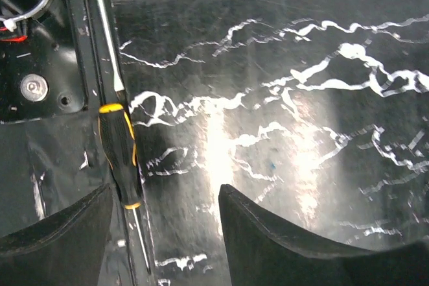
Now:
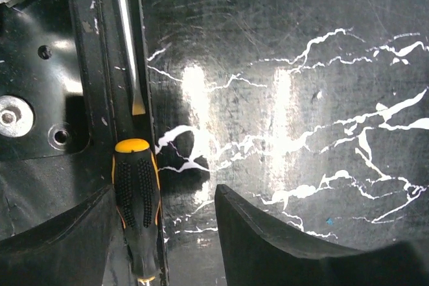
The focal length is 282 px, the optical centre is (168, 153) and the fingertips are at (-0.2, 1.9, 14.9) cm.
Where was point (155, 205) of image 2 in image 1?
[130, 150]
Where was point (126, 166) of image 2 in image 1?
[107, 122]
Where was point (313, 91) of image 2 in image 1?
[239, 63]
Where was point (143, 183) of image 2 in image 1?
[120, 134]
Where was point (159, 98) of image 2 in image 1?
[130, 73]
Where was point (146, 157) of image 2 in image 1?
[121, 115]
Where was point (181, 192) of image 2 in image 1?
[150, 141]
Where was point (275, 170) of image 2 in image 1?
[220, 123]
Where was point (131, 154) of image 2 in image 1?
[109, 112]
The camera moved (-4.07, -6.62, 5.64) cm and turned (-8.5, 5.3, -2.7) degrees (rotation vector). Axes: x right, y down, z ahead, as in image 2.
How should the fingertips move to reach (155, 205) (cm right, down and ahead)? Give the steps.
Same point in image 1: (130, 150)
Lens distortion: small
Without the rotation = (130, 150) rotated by (8.5, -5.3, 2.7) degrees = (103, 105)
Parallax in y = 105 - 205 = -100 px
Pixels from centre = 105 - 153 = -48 px
Depth = (focal length * move down - pixels from centre * move ahead) / parallax = (282 * (-6.62) - (-48) * 5.64) / (-100) = (-1866.84 - (-270.72)) / (-100) = -1596.12 / (-100) = 16.0 cm
Right of the camera = (x - centre x) * depth / focal length = (155 - 168) * 16.0 / 282 = -0.7 cm
Down from the camera = (y - centre y) * depth / focal length = (205 - 153) * 16.0 / 282 = 3.0 cm
From the fingertips = (right, down, depth) - fingertips = (-0.7, 3.0, 16.0) - (-0.2, 1.9, 14.9) = (-0.5, 1.1, 1.1) cm
Between the fingers? maybe
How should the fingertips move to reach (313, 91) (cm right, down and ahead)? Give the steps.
Same point in image 1: (239, 63)
Lens distortion: small
Without the rotation = (239, 63) rotated by (8.5, -5.3, 2.7) degrees = (220, 20)
Parallax in x = 220 - 313 = -93 px
Pixels from centre = 220 - 168 = 52 px
Depth = (focal length * move right - pixels from centre * move ahead) / parallax = (282 * (-4.07) - 52 * 5.64) / (-93) = (-1147.74 - 293.28) / (-93) = -1441.02 / (-93) = 15.5 cm
Right of the camera = (x - centre x) * depth / focal length = (313 - 168) * 15.5 / 282 = 8.0 cm
Down from the camera = (y - centre y) * depth / focal length = (91 - 153) * 15.5 / 282 = -3.4 cm
From the fingertips = (right, down, depth) - fingertips = (8.0, -3.4, 15.5) - (-0.2, 1.9, 14.9) = (8.2, -5.3, 0.6) cm
Between the fingers? no
